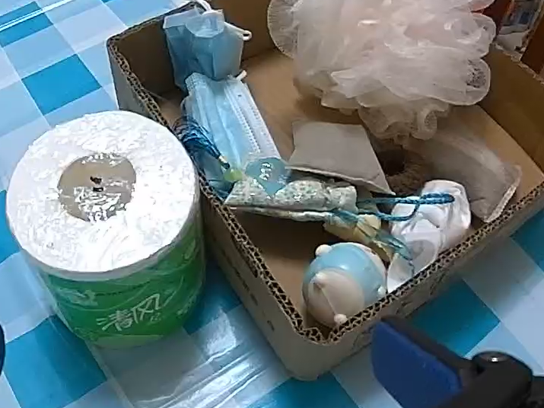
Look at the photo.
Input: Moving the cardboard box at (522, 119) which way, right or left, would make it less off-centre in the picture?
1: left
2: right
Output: 1
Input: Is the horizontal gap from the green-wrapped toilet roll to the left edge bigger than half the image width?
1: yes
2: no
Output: 2
